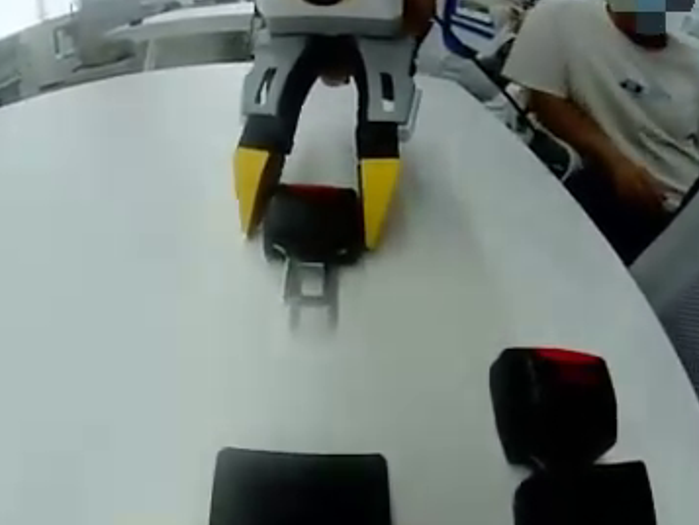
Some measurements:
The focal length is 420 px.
Checking: how far is the spot at (x=437, y=461) from my camera right now?
142mm or so.
For the spot at (x=235, y=24) and the spot at (x=365, y=112), whose distance to the camera is larger?
the spot at (x=235, y=24)
What's the distance to the spot at (x=590, y=296) from the camera position?
Approximately 238mm.
the camera and the spot at (x=53, y=106) more than 1000mm apart?
no
How much distance lies between the spot at (x=437, y=461) and the spot at (x=202, y=228), point to point?
roughly 182mm
How much distance lies between the spot at (x=235, y=24) and the spot at (x=365, y=112), point to point?
It comes to 1766mm.
At what distance from the camera does the spot at (x=159, y=283) appear?
Depth: 197mm.
How far is the spot at (x=590, y=296) away from the spot at (x=159, y=283)?
Roughly 257mm.
